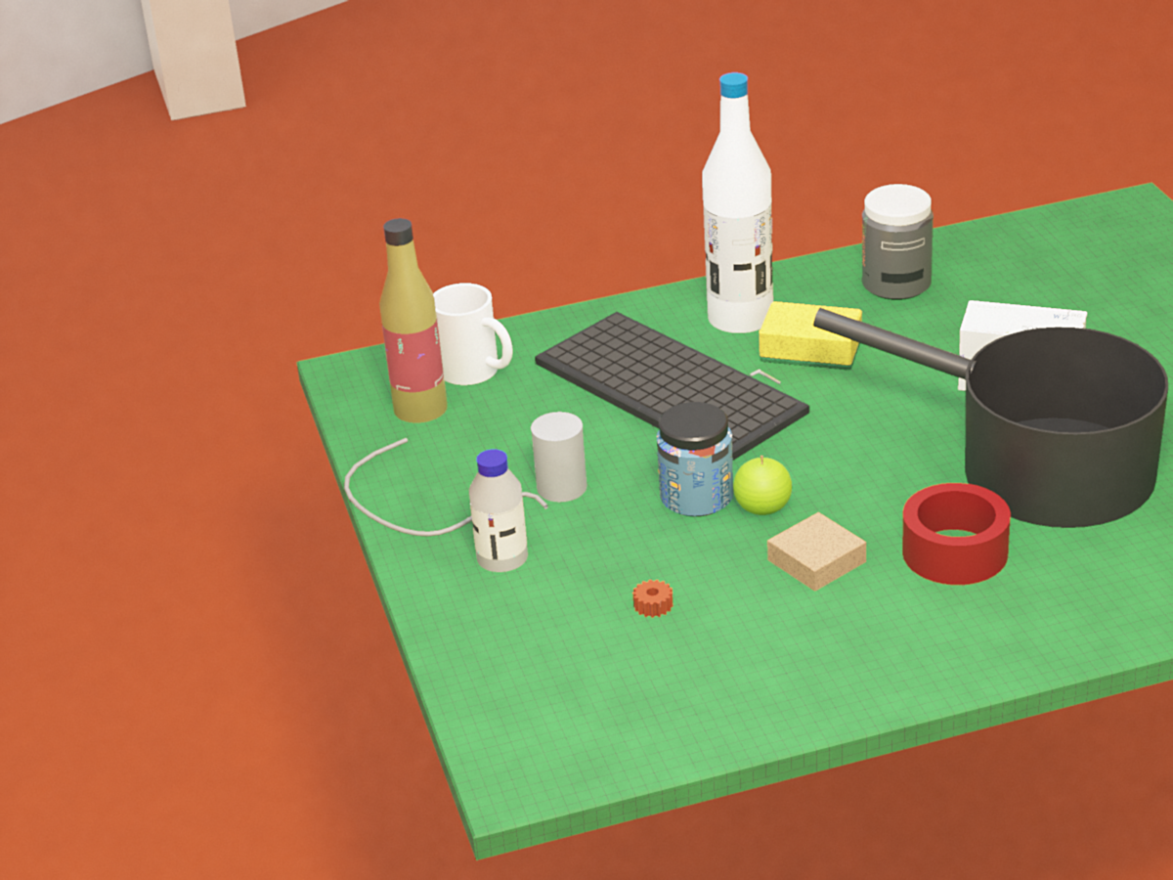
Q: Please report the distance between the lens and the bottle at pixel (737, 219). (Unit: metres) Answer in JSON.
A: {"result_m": 2.50}
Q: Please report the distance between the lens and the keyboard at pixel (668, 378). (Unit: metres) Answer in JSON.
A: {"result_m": 2.48}
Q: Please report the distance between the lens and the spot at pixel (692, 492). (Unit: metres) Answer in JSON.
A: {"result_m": 2.27}
